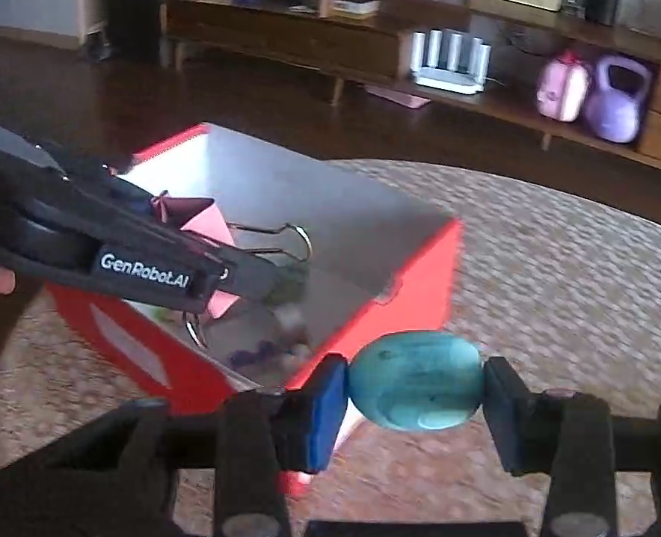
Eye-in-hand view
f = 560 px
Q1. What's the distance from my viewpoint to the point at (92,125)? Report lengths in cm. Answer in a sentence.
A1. I'd estimate 200.0 cm.

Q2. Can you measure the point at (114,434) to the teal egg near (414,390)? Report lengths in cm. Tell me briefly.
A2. Roughly 7.1 cm in a straight line.

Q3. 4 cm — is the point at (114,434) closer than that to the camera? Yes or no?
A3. No

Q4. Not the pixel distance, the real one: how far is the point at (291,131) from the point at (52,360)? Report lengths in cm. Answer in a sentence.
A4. The distance is about 160.5 cm.

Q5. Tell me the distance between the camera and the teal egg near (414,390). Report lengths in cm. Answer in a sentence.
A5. It's 12.9 cm away.

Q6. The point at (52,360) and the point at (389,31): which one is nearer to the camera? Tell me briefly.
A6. Looks like the point at (52,360).

